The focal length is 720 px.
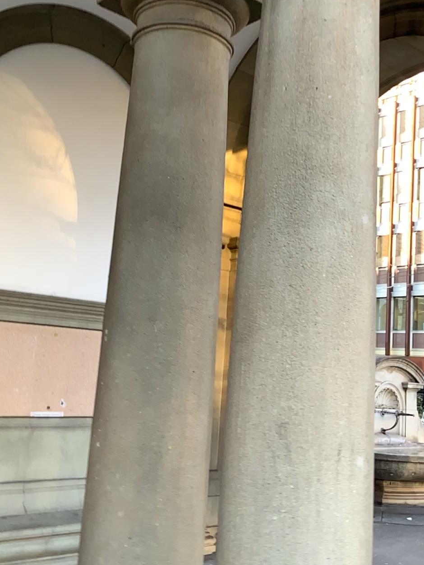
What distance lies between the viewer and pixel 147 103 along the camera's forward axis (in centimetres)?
249

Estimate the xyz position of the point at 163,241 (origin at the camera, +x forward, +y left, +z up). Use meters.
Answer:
(2.41, 0.16, 0.14)

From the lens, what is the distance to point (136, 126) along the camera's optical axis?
2.48m

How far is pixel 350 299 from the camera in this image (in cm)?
185

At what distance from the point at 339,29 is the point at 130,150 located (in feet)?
2.83

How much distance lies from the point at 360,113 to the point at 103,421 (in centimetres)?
127

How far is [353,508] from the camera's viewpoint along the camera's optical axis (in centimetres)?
180

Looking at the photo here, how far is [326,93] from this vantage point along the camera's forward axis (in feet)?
6.33

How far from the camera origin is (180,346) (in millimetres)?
2376

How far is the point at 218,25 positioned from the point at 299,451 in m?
1.54

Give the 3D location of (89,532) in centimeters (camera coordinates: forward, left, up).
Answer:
(234, 39, -80)

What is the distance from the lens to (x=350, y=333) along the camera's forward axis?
1838 millimetres

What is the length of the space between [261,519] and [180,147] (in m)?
1.27

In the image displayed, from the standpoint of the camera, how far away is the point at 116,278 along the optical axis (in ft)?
7.92

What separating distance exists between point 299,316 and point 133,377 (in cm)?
73

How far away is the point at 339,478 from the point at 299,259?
0.56m

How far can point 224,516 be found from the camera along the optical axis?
1.84m

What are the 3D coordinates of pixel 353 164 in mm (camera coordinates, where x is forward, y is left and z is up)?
(1905, -380, 318)
